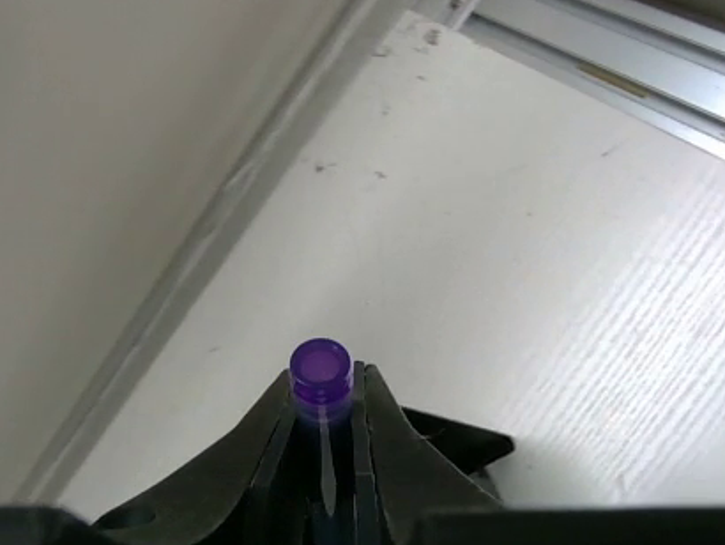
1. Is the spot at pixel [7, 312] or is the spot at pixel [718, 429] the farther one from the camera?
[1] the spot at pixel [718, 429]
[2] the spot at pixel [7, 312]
[2] the spot at pixel [7, 312]
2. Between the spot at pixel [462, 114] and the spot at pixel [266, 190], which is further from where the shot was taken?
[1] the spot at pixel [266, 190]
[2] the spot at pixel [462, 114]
[1] the spot at pixel [266, 190]
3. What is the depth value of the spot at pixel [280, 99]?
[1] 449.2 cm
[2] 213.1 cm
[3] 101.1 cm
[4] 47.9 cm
[4] 47.9 cm
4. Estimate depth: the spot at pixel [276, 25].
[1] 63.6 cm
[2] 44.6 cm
[2] 44.6 cm
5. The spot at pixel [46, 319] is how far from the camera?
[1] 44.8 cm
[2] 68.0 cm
[1] 44.8 cm
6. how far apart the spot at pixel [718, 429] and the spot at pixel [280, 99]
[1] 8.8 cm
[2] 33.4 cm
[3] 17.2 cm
[2] 33.4 cm
